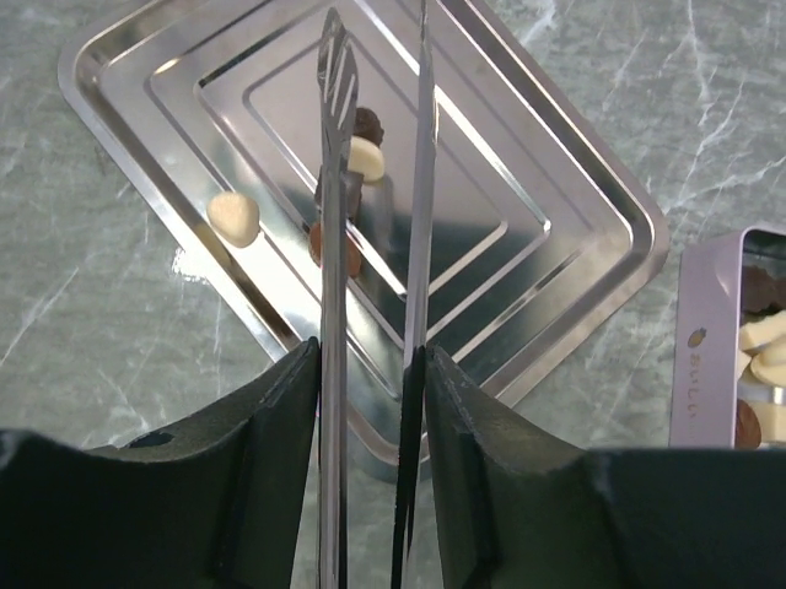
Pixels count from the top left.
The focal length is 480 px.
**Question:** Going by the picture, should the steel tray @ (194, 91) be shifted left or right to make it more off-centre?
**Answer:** Left.

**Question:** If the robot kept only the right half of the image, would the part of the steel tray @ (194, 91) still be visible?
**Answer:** No.

